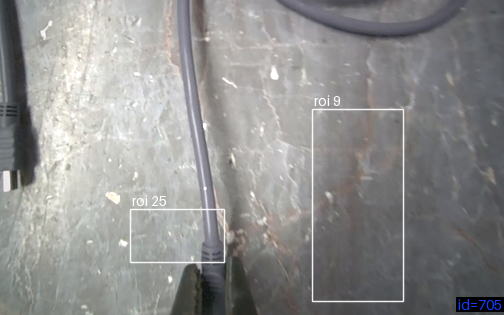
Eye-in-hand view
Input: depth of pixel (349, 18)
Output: I'd estimate 5.1 inches.
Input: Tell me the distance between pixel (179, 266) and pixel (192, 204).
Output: Around 1.0 inches.
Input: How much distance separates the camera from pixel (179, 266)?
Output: Depth: 4.7 inches.
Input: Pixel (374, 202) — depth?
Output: It's 5.4 inches away.
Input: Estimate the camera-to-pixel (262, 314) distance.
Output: Estimated at 5.1 inches.
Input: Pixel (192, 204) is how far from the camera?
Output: Roughly 4.7 inches from the viewpoint.
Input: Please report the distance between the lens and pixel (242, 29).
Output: Somewhere near 4.7 inches.
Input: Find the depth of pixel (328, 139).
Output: About 5.2 inches from the camera.
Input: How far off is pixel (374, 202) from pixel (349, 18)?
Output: Close to 3.2 inches.
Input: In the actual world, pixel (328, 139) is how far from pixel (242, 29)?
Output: roughly 2.4 inches
